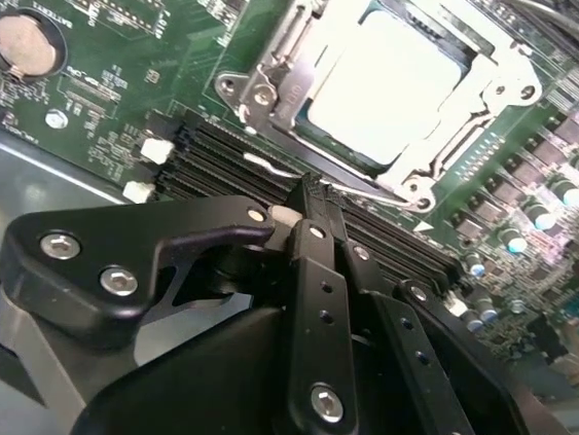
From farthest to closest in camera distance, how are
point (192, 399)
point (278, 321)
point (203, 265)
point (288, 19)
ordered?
point (288, 19)
point (203, 265)
point (278, 321)
point (192, 399)

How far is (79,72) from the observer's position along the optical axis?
149 mm

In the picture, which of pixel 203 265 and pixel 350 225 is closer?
pixel 203 265

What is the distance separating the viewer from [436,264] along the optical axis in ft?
0.626

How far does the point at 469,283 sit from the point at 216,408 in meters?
0.158

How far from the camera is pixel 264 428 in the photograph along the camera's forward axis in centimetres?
6.1

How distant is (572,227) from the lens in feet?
0.597

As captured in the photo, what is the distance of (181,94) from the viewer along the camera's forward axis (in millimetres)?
152

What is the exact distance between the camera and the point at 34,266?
2.49 inches

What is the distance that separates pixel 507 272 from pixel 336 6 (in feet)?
0.478

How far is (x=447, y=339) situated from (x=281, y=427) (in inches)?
2.35

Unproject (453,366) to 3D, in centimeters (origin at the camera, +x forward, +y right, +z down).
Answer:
(9.9, 4.0, 3.7)

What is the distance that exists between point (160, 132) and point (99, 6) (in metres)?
0.046

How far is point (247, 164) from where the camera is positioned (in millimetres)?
165

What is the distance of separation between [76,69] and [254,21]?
0.068 meters

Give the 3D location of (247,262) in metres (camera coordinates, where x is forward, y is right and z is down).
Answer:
(0.107, -0.011, 0.012)

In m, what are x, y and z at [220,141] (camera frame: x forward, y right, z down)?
(0.159, -0.027, -0.029)

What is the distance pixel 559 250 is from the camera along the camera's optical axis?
0.619 feet

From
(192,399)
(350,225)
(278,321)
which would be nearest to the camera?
(192,399)

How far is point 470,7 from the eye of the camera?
134mm

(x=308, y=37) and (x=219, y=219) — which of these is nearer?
(x=219, y=219)

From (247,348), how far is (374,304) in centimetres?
3.7

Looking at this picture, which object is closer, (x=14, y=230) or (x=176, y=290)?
(x=14, y=230)
